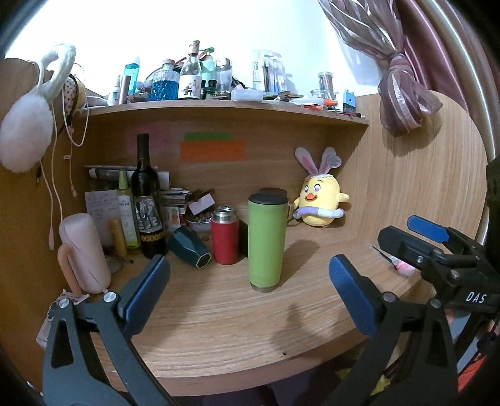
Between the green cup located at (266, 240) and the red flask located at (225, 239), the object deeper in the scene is the red flask.
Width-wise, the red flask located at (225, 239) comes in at 5.9 cm.
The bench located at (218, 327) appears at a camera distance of 25.2 cm.
